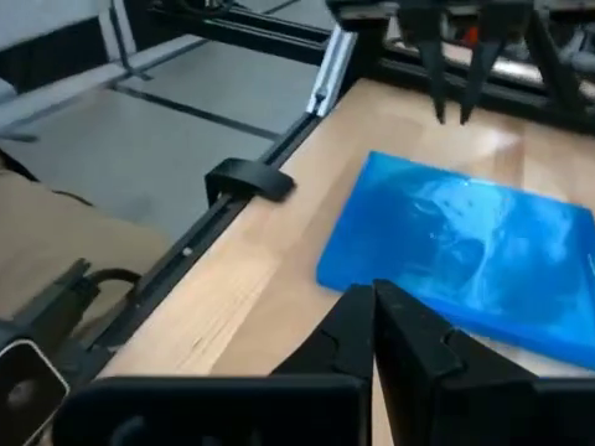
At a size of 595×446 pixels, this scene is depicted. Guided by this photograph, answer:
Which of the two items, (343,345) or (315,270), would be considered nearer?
(343,345)

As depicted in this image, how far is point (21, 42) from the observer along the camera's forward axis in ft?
6.131

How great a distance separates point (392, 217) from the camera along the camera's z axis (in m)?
0.267

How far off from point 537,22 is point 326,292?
1.070ft

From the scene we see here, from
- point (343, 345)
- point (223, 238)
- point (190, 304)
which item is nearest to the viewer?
point (343, 345)

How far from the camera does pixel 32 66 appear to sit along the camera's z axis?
6.379 feet

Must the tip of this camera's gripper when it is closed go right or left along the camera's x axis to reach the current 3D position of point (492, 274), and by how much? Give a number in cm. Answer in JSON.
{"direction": "right", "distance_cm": 9.6}

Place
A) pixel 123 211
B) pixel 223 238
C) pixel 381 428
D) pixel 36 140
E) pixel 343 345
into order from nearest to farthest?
pixel 343 345 → pixel 381 428 → pixel 223 238 → pixel 123 211 → pixel 36 140

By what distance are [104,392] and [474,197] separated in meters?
0.291

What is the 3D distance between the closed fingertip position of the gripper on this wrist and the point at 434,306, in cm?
12.2

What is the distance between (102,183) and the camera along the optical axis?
160.1 centimetres

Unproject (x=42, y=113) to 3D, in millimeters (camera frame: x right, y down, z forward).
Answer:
(-1176, -509, 1977)

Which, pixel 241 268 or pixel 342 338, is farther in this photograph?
pixel 241 268

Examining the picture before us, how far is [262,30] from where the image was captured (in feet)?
1.632

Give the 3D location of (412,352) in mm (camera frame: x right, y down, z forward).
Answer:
(20, 23, 69)

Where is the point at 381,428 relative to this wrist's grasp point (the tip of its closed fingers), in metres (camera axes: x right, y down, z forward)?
(0.017, 0.072, 0.068)

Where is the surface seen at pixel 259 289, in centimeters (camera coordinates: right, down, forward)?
(-2.1, 3.7, 23.0)

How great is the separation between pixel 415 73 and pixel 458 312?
311 millimetres

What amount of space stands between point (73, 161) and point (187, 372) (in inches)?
69.24

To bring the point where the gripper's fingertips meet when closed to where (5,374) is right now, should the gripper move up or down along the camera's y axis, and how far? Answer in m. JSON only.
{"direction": "down", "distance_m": 0.032}

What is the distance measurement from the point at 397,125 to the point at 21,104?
210.6cm

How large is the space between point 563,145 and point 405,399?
395mm

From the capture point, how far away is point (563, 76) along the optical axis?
36.7 centimetres

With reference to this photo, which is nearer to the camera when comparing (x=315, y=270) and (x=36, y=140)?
(x=315, y=270)

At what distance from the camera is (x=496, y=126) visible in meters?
0.390

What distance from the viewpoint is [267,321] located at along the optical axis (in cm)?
21.5

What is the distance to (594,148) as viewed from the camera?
1.212 feet
